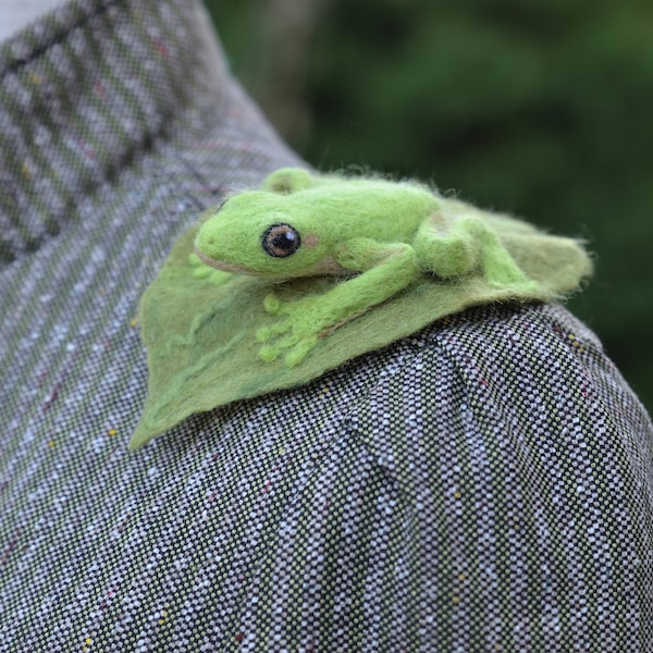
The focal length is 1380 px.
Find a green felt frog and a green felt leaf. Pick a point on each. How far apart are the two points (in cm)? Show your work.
Green felt frog: at (345, 247), depth ≈ 28.1 cm
Green felt leaf: at (234, 316), depth ≈ 29.6 cm
Difference in the image plane ≈ 2.7 cm
Depth difference = 29.6 - 28.1 = 1.5 cm
Total distance = sqrt(difference in the image plane^2 + depth difference^2) = sqrt(2.7^2 + 1.5^2) = 3.1 cm
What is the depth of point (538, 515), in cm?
26.2
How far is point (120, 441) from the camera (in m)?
0.308
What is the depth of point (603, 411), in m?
0.272
